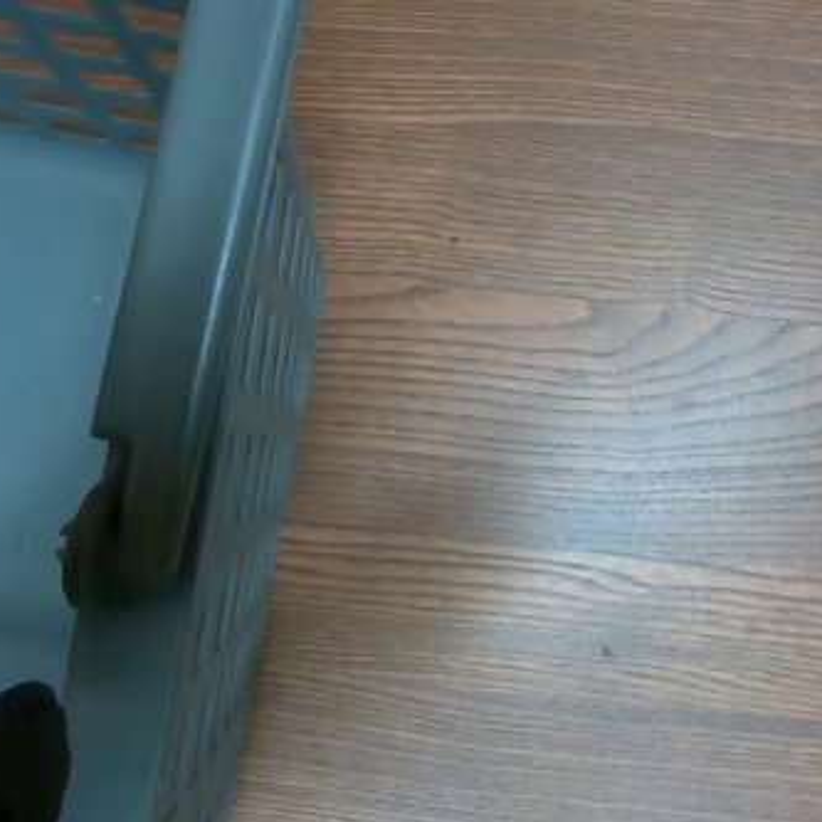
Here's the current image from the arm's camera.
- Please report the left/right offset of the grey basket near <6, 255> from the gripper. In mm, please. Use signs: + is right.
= -231
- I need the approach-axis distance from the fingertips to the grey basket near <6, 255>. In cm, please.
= 31.7
